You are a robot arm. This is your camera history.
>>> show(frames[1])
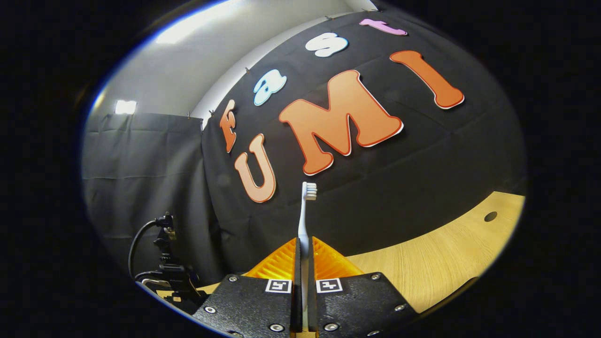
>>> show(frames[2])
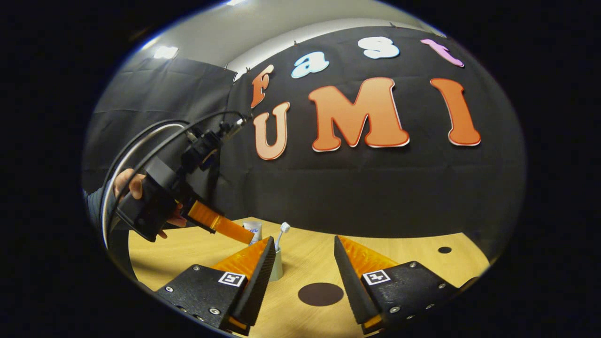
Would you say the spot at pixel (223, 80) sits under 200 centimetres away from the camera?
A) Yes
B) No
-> A)
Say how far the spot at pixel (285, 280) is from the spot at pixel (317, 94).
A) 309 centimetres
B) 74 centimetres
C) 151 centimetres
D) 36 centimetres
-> B)
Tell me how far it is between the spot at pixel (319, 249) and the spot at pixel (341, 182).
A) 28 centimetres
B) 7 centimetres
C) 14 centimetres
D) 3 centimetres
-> A)
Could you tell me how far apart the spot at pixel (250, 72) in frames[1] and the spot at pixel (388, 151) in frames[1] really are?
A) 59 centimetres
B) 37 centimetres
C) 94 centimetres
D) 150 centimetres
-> C)
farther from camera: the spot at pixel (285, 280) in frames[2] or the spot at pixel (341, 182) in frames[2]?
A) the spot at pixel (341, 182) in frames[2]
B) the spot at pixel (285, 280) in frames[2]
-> A)
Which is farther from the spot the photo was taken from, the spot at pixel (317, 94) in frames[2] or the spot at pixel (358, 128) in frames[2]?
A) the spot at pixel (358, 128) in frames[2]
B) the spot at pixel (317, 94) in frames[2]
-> B)
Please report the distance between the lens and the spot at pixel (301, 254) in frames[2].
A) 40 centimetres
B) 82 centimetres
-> A)
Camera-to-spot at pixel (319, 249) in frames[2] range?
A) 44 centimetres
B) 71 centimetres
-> A)
